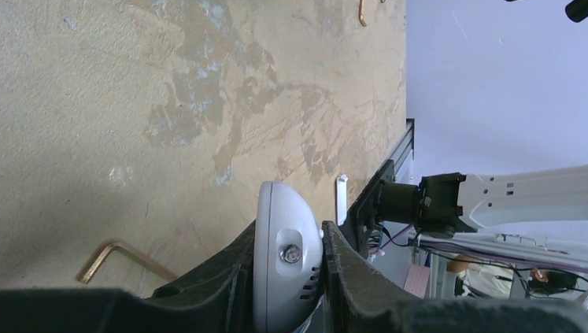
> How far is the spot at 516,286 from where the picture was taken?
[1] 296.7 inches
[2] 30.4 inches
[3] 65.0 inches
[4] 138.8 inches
2
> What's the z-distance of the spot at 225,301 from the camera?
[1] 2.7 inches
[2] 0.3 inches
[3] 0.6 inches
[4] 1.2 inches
1
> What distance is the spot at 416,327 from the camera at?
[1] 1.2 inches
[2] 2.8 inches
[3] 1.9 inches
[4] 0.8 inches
1
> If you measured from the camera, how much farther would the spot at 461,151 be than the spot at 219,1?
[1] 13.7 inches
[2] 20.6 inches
2
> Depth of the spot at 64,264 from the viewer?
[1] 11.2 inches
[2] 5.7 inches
2
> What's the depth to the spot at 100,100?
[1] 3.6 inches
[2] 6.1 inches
2
